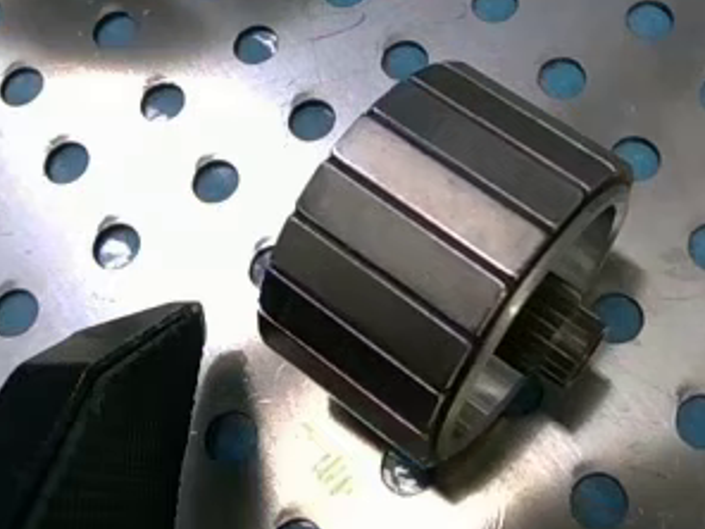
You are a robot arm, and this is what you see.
<question>From where the camera is, is the metal roller @ column 441, row 258 the more distant one compared to the spot at column 560, row 106?</question>
<answer>No.</answer>
<question>Depth of the spot at column 346, row 370 from the viewer, in cm? Just the number.</question>
<answer>8.9</answer>
<question>Tell me which of the spot at column 94, row 268 and the spot at column 367, row 375 sits nearer to the lens.</question>
<answer>spot at column 367, row 375</answer>
<question>Can you tell how far the spot at column 77, row 263 is from the camera, in cm? Just the number.</question>
<answer>11.8</answer>
<question>depth of the spot at column 227, row 208
I need it in cm. Just the number.</question>
<answer>11.9</answer>
<question>i need the depth for the spot at column 701, row 430
I need it in cm. Just the number.</question>
<answer>10.2</answer>
